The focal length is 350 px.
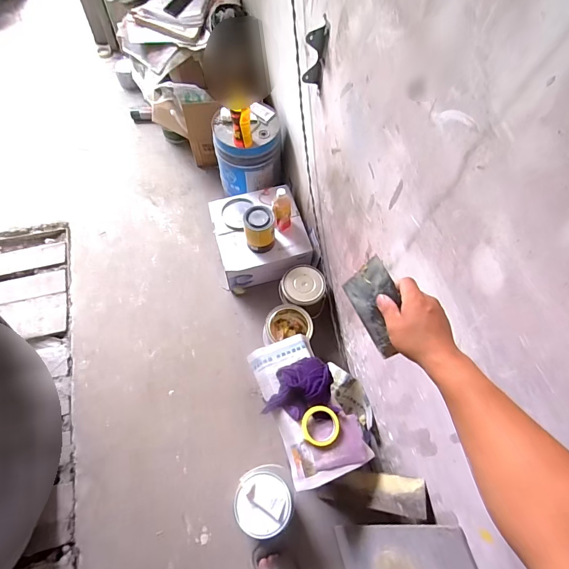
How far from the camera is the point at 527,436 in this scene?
0.341m

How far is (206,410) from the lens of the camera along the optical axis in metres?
1.191

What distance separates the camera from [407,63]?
596 millimetres

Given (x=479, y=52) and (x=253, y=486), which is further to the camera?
(x=253, y=486)

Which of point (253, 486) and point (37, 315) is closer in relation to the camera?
point (253, 486)

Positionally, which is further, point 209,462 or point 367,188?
point 209,462

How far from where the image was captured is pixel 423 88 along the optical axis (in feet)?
1.861

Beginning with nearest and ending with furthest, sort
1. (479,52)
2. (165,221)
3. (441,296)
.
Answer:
(479,52)
(441,296)
(165,221)

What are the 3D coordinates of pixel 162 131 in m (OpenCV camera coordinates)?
(-0.609, -0.763, 1.765)

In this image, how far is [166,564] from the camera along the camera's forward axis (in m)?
0.985

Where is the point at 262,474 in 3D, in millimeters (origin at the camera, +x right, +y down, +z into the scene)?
(-60, 516, 963)

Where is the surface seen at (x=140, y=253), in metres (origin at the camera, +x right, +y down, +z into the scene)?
(-0.593, -0.126, 1.460)

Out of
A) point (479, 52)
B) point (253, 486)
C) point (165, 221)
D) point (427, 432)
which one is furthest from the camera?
point (165, 221)

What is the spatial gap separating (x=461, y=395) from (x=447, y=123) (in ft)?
1.289

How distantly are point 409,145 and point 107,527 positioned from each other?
1.245 meters

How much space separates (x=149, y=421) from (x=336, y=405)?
2.007ft

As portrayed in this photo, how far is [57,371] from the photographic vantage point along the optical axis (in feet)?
4.040

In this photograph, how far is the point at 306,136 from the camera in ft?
3.684

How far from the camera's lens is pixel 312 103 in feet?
3.459

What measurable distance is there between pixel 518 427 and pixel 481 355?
229 millimetres

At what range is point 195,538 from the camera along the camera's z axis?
1022mm

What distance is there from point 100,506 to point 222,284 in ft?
2.612

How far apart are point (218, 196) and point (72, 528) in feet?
4.211
